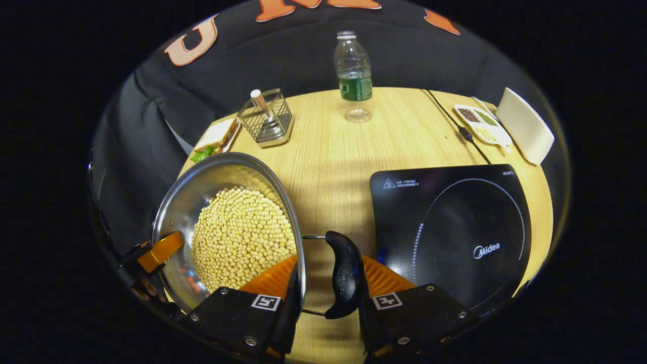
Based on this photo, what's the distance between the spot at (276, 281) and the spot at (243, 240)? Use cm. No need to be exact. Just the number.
10
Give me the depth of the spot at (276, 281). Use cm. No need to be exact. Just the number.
9
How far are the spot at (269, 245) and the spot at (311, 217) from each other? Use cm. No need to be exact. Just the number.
7
